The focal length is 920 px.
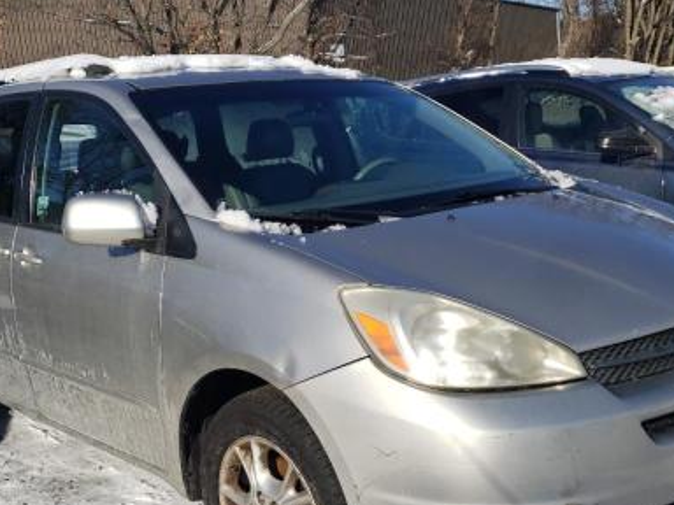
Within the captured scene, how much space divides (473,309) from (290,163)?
1.16 meters

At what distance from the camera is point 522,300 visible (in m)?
2.44

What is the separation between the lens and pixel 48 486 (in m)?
4.02

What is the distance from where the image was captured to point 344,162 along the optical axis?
3.46m

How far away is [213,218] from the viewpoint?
2937 millimetres

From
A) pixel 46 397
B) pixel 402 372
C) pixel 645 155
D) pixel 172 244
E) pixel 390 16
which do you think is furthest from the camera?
pixel 390 16

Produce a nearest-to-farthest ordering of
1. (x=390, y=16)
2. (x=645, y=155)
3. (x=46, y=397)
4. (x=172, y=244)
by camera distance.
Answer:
(x=172, y=244)
(x=46, y=397)
(x=645, y=155)
(x=390, y=16)

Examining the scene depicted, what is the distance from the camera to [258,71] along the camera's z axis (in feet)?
12.8

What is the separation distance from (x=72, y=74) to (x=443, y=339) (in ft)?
7.64

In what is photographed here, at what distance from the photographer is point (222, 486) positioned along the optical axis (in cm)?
286

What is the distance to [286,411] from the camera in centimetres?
255

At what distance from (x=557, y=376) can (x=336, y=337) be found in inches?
22.7

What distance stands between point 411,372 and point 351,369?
160 millimetres

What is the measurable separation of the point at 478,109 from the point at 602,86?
926 mm

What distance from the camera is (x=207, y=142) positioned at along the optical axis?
10.8ft

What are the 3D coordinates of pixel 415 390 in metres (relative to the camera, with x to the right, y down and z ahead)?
(0.19, 0.34, 2.28)

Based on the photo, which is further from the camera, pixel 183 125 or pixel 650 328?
pixel 183 125

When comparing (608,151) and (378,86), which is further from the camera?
(608,151)

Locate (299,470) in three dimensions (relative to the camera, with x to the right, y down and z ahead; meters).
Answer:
(-0.10, 0.60, 2.53)

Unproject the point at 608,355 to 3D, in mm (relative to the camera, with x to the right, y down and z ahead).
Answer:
(697, 264, 2350)

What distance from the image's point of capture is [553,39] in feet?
154

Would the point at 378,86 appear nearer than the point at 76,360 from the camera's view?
No

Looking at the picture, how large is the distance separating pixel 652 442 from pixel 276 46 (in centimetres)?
2292
